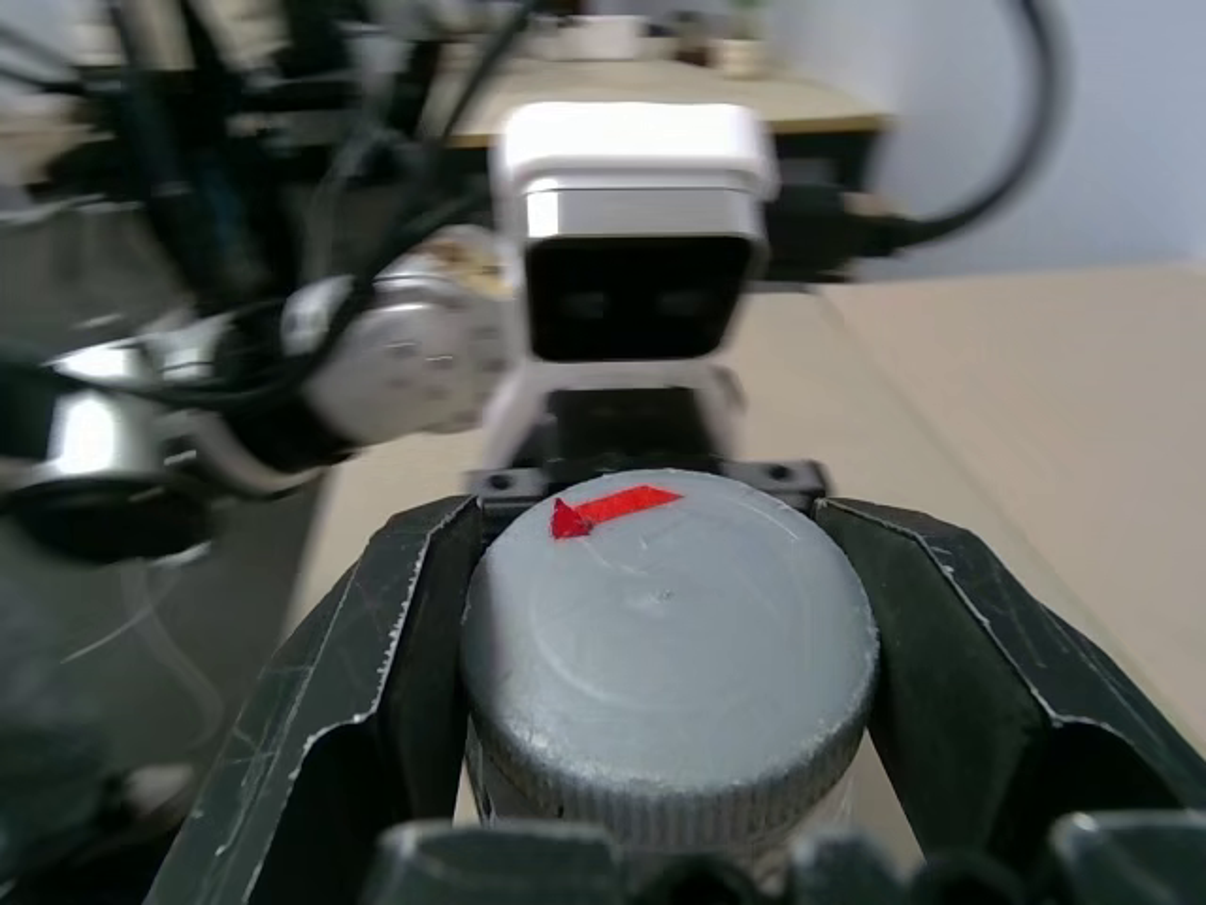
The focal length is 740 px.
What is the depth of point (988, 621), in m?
0.07
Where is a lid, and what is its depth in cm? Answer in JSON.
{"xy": [668, 672], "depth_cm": 7.7}
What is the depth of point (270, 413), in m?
0.26
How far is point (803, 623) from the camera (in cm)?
8.2
